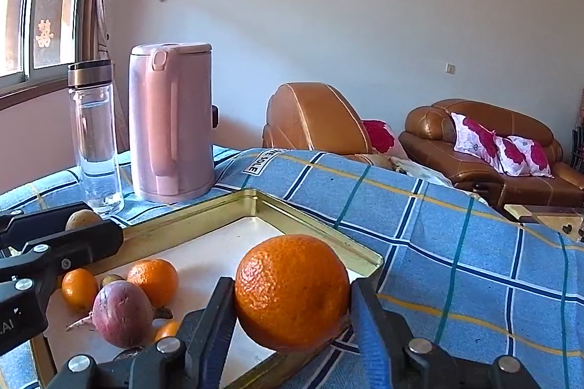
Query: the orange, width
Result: 4.2 cm
